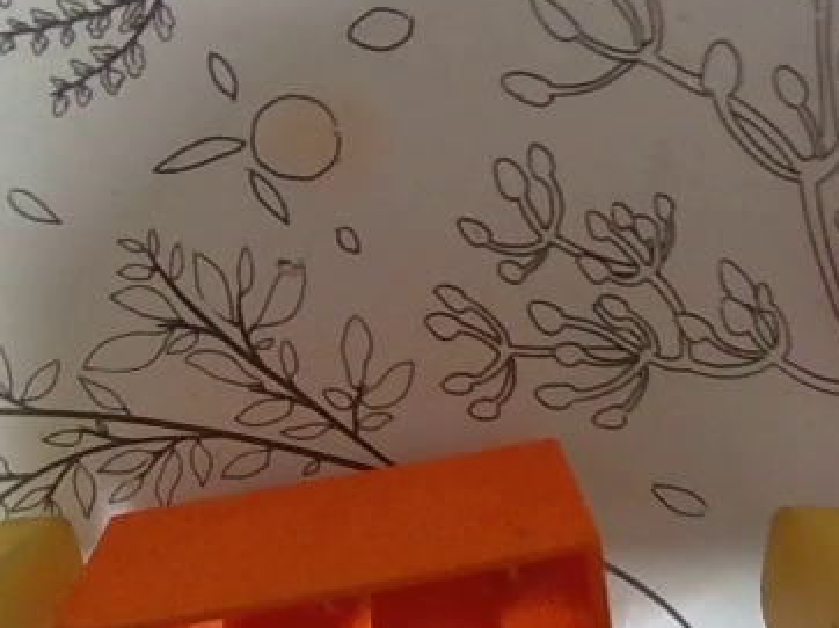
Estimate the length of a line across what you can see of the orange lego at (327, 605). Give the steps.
True size ≈ 4.8 cm
Opposite edges: (68, 605), (608, 605)
Size in pixels = 608 − 68 = 540 px
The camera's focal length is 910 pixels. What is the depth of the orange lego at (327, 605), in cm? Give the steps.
Depth = focal length × true size ÷ size in pixels = 910 × 4.8 ÷ 540 = 8.1 cm
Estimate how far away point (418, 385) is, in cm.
9.8
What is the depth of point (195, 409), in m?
0.097
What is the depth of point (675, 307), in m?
0.097
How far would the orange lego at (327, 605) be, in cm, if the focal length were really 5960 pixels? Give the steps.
Depth = focal length × true size ÷ size in pixels = 5960 × 4.8 ÷ 540 = 53.0 cm
